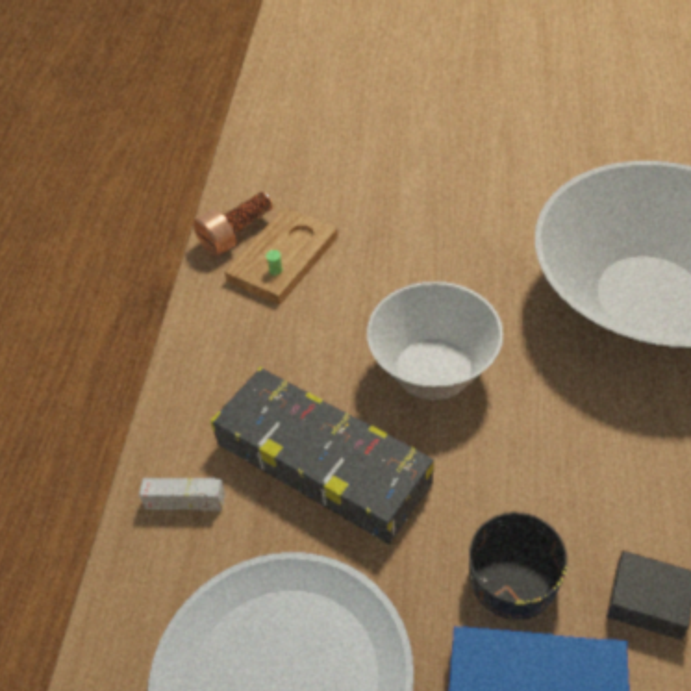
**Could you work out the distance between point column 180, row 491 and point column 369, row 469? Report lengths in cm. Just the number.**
13.5

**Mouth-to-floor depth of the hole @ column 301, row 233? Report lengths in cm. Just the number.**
0.5

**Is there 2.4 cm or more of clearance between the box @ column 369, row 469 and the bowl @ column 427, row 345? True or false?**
true

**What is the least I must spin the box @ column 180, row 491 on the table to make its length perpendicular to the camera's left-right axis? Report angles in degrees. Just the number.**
82

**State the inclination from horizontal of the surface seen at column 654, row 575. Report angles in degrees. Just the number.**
0

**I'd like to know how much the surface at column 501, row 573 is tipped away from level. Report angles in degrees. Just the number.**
0

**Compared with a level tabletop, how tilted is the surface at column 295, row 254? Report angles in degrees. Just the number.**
0

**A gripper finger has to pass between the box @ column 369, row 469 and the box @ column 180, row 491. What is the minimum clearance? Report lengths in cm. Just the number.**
2.9

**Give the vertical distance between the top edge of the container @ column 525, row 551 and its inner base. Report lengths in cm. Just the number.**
3.1

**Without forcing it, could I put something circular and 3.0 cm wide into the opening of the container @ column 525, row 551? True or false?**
true

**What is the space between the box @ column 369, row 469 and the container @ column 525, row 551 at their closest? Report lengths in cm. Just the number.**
5.3

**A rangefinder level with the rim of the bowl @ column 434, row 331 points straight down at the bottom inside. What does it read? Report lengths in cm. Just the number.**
4.5

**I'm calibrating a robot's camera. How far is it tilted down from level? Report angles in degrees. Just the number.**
51

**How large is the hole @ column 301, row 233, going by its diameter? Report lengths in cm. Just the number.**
2.3

